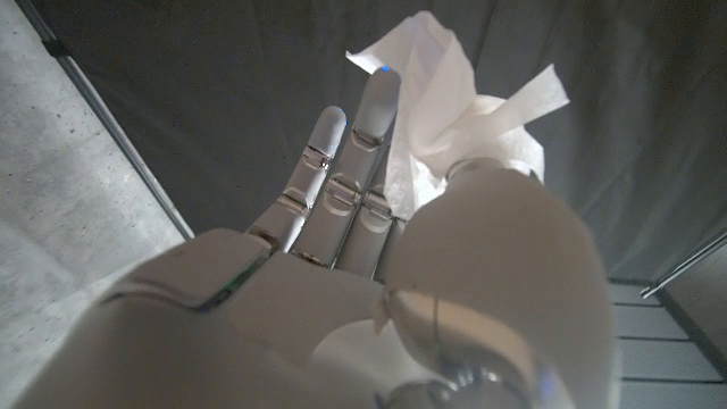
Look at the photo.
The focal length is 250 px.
Question: depth of pixel <540, 142>
Report lengths in mm.
Answer: 522 mm

Question: So how much further back is pixel <201, 185> than pixel <640, 169>, then (mm)?
Answer: 133 mm

Question: depth of pixel <101, 230>
Report lengths in mm.
Answer: 635 mm

Question: i need the depth for pixel <205, 61>
Report lengths in mm.
Answer: 469 mm

Question: Does the gap between the lens and pixel <76, 183> exceed 330 mm? Answer yes or no.
Answer: yes

